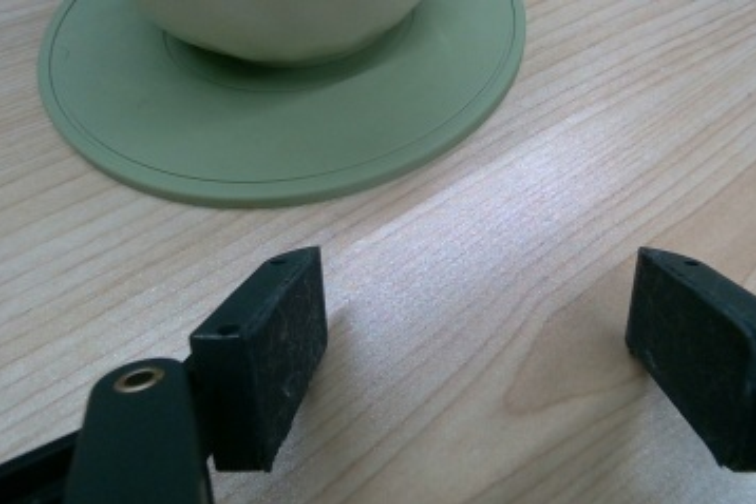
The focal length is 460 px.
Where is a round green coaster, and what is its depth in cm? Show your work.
Position in the image: (216, 131)
Edge pixels: (45, 103), (499, 103)
Span in the image = 499 − 45 = 454 px
Actual span ≈ 13.5 cm
Distance = focal length × actual span / span in the image = 460 × 13.5 / 454 = 13.7 cm
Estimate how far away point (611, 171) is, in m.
0.13
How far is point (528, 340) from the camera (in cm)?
10.4
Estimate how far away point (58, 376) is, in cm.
9.9
